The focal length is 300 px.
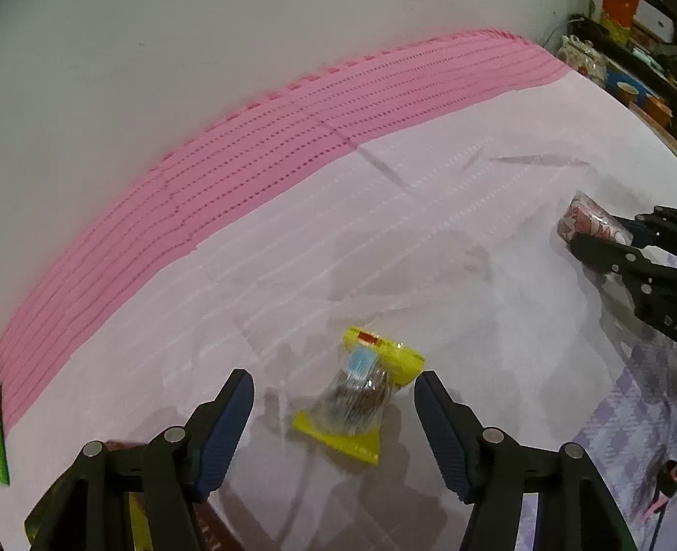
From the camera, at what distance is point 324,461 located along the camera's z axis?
12.7cm

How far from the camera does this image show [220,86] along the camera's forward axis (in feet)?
0.812

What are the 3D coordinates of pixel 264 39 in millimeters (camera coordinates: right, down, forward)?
(-74, -245, 234)

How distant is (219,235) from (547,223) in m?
0.232

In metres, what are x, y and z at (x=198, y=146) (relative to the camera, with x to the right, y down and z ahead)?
(-0.136, -0.130, 0.257)

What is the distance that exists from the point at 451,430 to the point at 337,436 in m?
0.064

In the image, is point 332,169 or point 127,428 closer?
point 127,428

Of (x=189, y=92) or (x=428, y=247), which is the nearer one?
(x=428, y=247)

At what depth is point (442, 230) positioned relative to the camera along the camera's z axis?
0.588 ft

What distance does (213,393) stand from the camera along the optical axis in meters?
0.150

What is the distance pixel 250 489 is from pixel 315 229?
0.159 m

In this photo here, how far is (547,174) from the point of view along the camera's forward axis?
0.636ft

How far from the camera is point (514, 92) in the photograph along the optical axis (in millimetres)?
259

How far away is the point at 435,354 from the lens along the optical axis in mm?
146

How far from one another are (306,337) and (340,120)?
19.6 centimetres

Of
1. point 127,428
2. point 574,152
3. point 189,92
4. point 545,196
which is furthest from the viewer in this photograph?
point 189,92

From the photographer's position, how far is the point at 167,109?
9.02 inches
